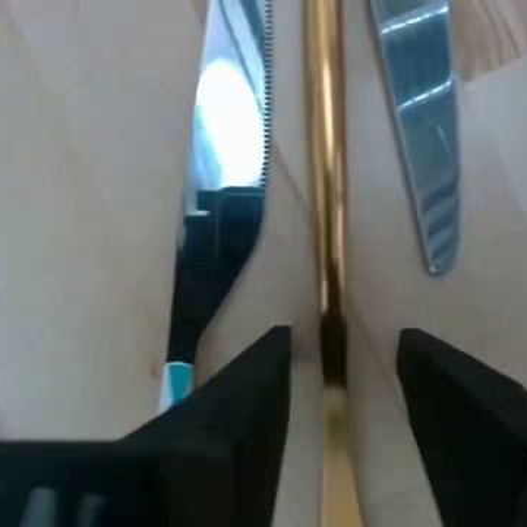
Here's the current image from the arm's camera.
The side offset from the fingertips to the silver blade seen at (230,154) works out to 2.5 cm to the left.
